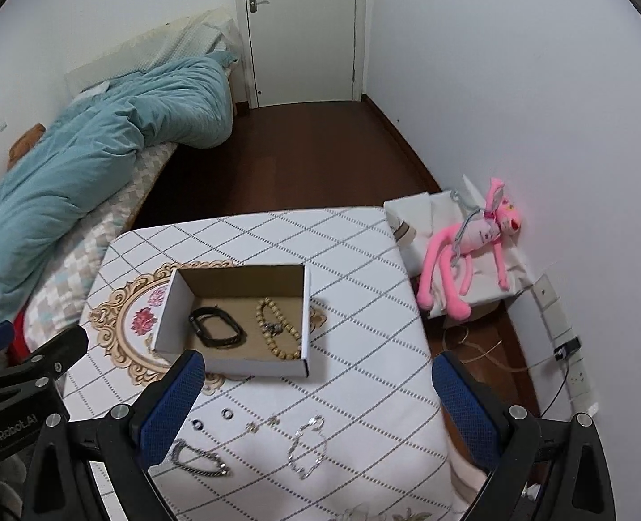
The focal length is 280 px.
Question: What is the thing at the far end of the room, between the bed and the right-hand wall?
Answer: A white door

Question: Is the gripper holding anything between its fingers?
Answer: No, it's empty

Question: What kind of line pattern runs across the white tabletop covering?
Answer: A diamond lattice of dark lines

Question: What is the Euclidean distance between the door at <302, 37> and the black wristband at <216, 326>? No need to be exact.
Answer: Roughly 2143 millimetres.

